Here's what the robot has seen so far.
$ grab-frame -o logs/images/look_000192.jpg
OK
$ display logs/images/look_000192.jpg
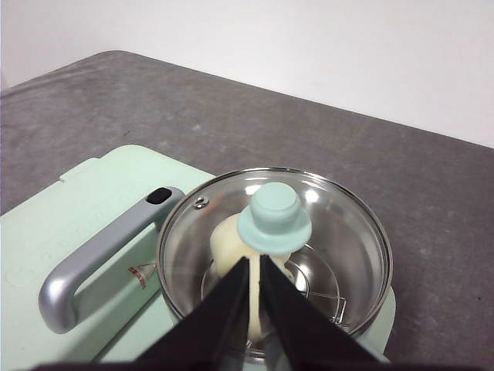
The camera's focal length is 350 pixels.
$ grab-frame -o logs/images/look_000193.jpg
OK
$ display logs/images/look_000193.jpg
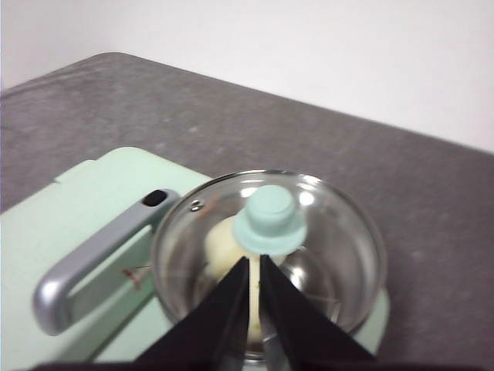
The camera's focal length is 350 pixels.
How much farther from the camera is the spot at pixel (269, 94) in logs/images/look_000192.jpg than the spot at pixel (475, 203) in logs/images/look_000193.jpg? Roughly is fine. 24 centimeters
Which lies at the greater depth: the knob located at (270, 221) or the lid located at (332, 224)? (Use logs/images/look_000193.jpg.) The lid
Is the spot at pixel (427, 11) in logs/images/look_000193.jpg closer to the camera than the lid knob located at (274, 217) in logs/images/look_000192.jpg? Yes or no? No
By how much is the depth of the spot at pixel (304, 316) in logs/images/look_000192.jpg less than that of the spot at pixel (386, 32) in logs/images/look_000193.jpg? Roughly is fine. 48 centimeters
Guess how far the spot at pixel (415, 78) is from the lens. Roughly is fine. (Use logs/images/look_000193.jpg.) 58 centimeters
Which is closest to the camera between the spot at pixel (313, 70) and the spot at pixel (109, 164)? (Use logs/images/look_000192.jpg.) The spot at pixel (109, 164)
